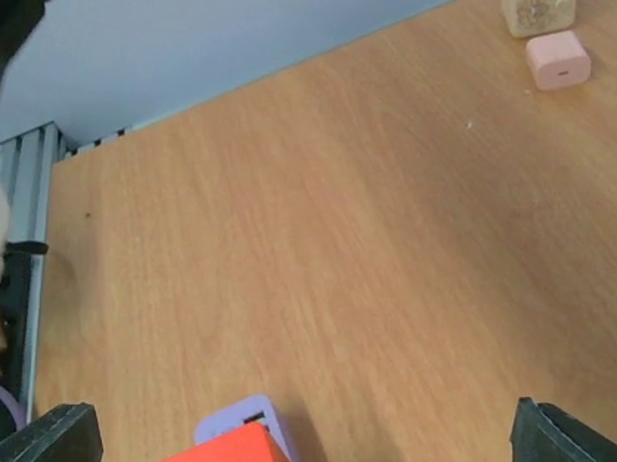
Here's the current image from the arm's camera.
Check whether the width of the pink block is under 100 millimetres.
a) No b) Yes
b
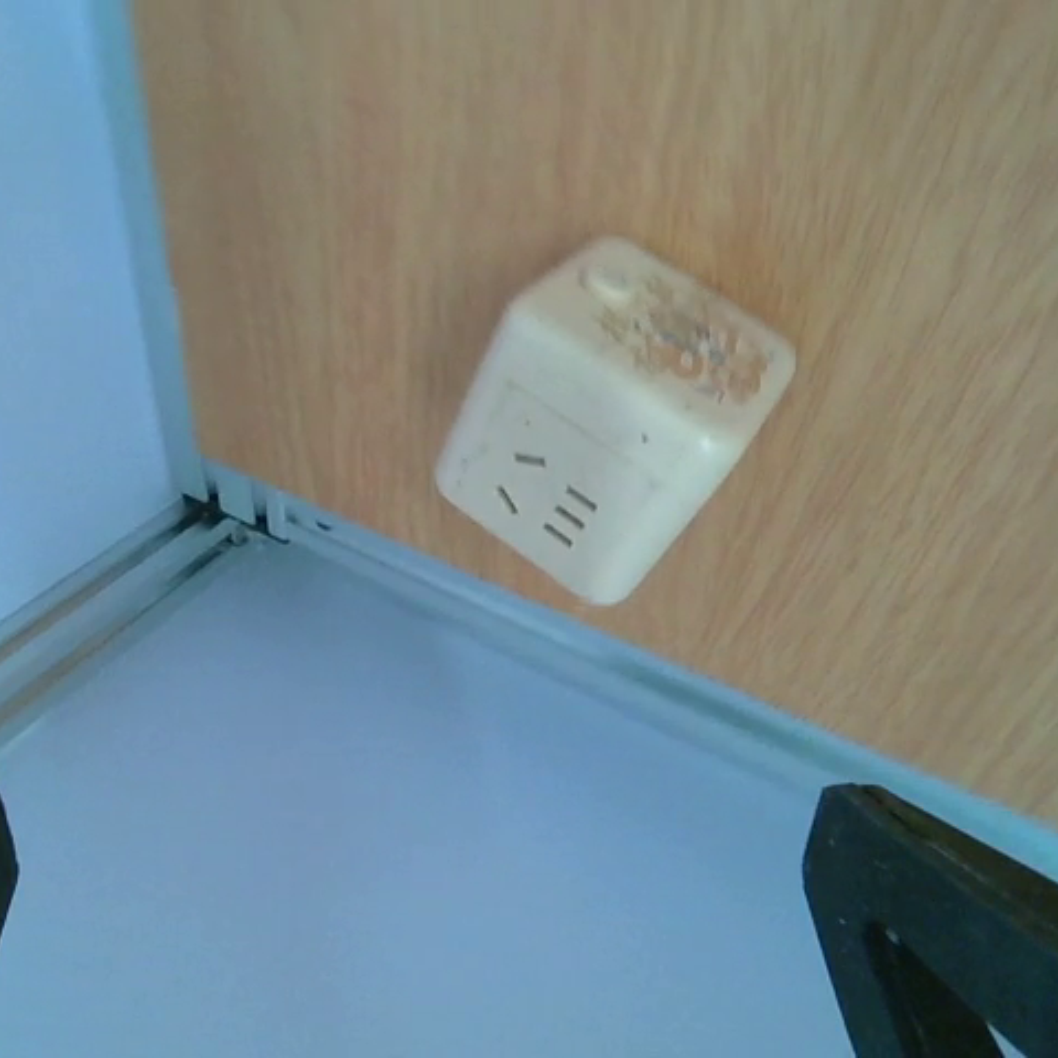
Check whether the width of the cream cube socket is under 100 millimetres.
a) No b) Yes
b
